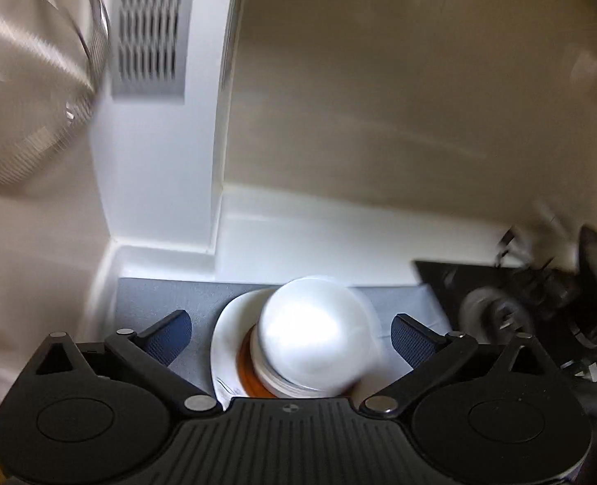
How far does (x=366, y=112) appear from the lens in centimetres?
43.2

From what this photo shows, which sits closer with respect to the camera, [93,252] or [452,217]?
[93,252]

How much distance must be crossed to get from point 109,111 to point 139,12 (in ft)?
0.36

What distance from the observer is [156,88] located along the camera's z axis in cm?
24.8

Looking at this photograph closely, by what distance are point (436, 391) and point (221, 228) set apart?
47.3 cm

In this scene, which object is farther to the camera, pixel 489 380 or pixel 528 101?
pixel 528 101

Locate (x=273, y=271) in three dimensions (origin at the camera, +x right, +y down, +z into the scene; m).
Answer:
(-0.038, 0.043, 0.463)

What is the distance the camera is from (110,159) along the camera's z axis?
11.50 inches

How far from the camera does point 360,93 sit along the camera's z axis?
0.41 m

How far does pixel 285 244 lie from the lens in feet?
1.67

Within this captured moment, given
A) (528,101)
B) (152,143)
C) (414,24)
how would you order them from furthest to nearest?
1. (528,101)
2. (414,24)
3. (152,143)

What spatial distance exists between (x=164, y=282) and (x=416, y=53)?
1.591 feet

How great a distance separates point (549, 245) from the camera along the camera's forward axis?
67.3cm

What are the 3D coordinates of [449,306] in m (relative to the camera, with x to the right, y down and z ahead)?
(0.265, 0.111, 0.484)

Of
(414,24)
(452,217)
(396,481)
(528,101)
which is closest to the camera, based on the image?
(396,481)

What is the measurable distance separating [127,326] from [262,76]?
14.86 inches

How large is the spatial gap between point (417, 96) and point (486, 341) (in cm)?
41.9

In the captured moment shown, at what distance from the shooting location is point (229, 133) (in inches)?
17.34

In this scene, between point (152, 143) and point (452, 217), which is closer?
point (152, 143)

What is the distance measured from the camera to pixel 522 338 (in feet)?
0.25

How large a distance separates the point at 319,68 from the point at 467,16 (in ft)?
0.83

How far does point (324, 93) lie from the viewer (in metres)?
0.41

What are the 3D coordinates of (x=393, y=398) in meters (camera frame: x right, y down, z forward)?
(0.022, 0.036, 0.063)
